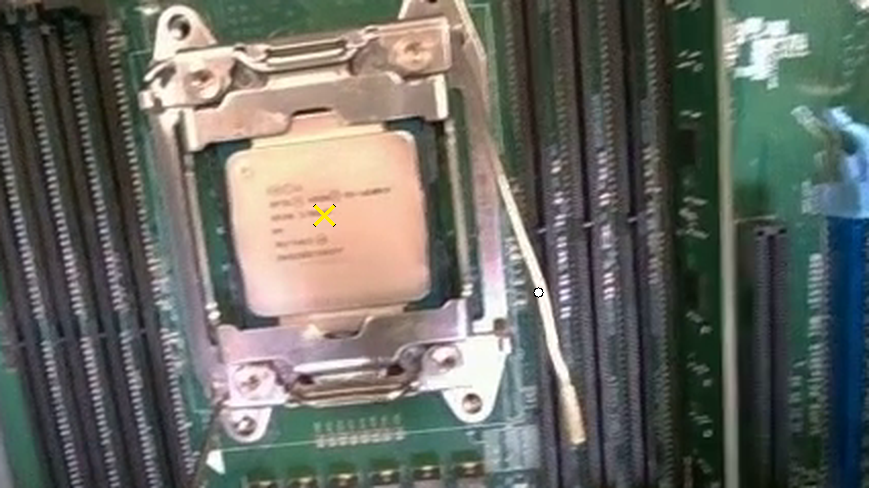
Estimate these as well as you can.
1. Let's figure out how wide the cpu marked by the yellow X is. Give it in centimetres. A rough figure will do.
4 cm
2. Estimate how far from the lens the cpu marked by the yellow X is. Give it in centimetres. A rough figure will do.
18 cm
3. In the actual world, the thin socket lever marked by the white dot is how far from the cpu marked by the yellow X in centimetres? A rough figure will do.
5 cm
